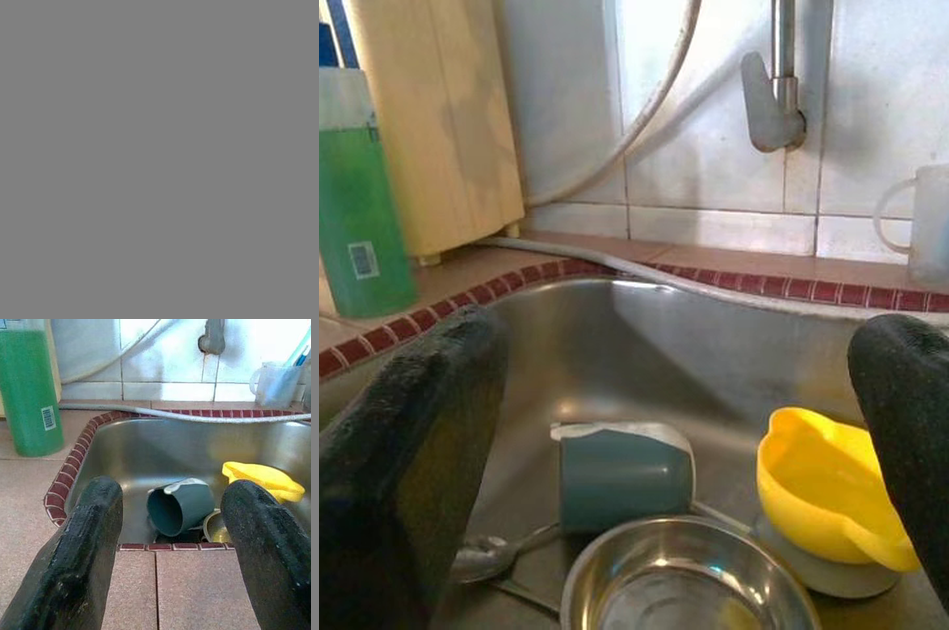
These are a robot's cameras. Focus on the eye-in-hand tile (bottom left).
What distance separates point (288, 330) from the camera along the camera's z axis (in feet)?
1.64

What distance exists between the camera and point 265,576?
0.07 m

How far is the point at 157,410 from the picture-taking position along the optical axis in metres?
0.49

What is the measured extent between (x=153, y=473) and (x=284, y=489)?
0.24 metres

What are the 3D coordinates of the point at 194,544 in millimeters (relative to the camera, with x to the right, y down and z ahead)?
(30, 54, 199)

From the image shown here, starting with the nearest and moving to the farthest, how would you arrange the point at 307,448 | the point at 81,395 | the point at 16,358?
the point at 16,358
the point at 307,448
the point at 81,395

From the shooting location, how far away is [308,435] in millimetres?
476

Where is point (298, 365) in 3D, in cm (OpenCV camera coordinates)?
(26.1, -19.9, 47.1)

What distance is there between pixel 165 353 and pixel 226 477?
0.28 metres

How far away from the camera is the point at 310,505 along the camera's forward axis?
1.532 feet

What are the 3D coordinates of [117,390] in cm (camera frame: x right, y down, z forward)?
(-7.9, -17.6, 54.2)

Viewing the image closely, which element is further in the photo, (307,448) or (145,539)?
(307,448)

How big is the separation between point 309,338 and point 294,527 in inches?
19.47

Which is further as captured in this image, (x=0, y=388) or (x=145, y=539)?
(x=145, y=539)

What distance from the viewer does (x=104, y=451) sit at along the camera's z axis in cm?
44.1

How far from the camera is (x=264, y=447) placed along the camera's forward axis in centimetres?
51.4

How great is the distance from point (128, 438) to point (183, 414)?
11.0cm

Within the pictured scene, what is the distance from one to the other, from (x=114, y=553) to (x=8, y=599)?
11.0cm

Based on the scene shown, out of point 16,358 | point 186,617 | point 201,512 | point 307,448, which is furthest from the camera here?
point 307,448

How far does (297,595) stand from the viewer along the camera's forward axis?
59mm

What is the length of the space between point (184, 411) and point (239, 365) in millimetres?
157

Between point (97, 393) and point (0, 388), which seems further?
point (97, 393)

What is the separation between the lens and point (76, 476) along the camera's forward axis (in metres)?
0.30
